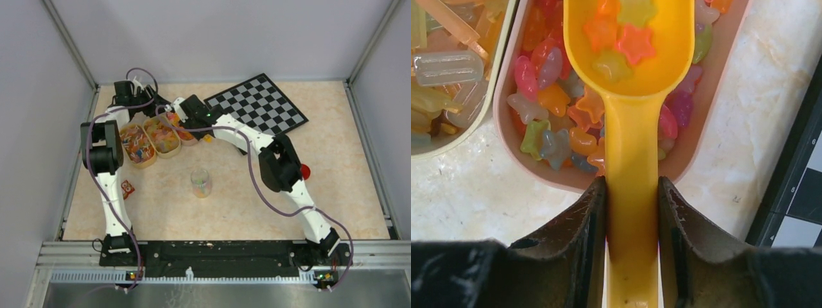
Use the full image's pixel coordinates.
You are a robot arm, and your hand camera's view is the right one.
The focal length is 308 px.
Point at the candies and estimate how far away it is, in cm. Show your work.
Location: (548, 103)
Endpoints: (544, 89), (566, 111)
Size in the image = √((566 - 544)² + (111 - 89)²) = 31 px
True size ≈ 1.5 cm
Distance = focal length · true size / size in the image = 308 · 1.5 / 31 = 14.9 cm
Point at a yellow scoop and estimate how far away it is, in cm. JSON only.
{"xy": [629, 61], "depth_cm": 14.0}
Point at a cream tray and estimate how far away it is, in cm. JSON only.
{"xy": [427, 149], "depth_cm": 13.1}
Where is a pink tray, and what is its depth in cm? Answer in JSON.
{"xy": [702, 106], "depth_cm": 16.3}
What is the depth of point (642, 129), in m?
0.13
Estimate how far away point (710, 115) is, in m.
0.16
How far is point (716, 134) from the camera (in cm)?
20.9
